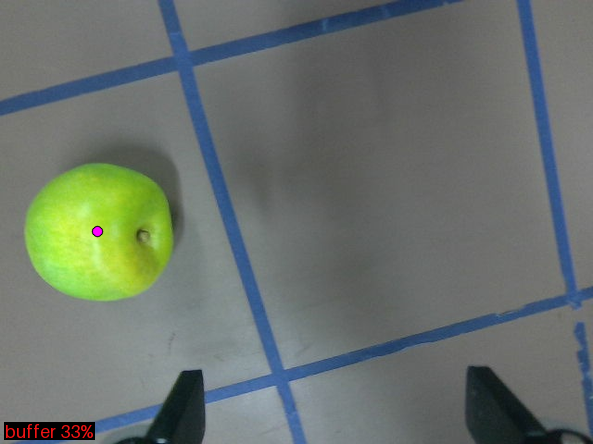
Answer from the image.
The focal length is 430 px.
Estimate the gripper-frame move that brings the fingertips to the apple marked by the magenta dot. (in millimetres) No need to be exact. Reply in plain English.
Go 124 millimetres left, 45 millimetres up and 81 millimetres forward.

